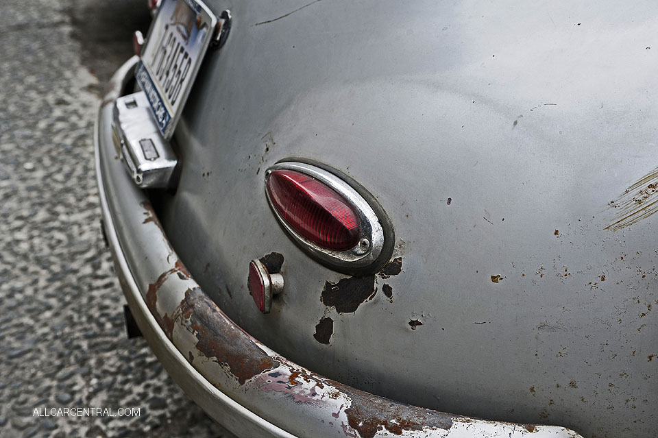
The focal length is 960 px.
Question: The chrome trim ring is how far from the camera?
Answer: It's about 86.4 centimetres away.

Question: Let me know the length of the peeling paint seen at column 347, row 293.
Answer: About 5.1 centimetres.

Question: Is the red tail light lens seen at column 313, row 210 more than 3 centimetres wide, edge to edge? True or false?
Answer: true

